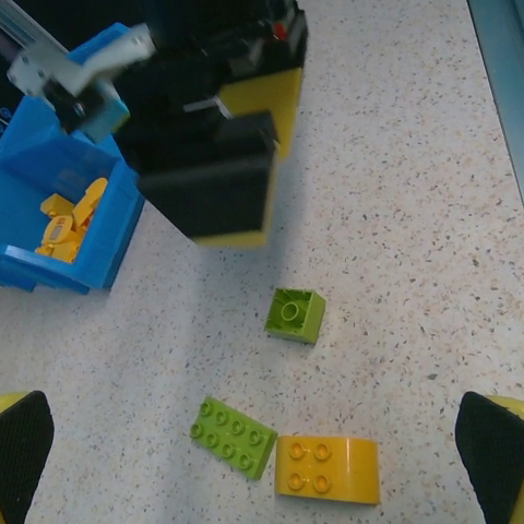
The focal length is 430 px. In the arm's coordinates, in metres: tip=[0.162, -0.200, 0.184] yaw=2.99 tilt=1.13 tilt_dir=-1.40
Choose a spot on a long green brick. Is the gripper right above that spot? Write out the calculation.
Long green brick: at (234, 438)
Going straight down, the gripper lands at: (449, 481)
Offset right in the image ≈ -0.129 m
Offset up in the image ≈ 0.031 m
Image right, in the arm's axes = (cos(yaw), sin(yaw)) = (cos(2.99), sin(2.99)) = (-0.989, 0.151)
Image up, in the arm's axes = (-sin(yaw), cos(yaw)) = (-0.151, -0.989)
Move = offset right * image right + offset up * image up = -0.129 * (-0.989, 0.151) + 0.031 * (-0.151, -0.989) = (0.123, -0.050) m
Target = tip + move = (0.162, -0.200) + (0.123, -0.050) = (0.285, -0.250) m
Length of the move = sqrt(0.123^2 + (-0.050)^2) = 0.133 m
Lined up (within 0.02 m)? 0.133 >= 0.02, so no
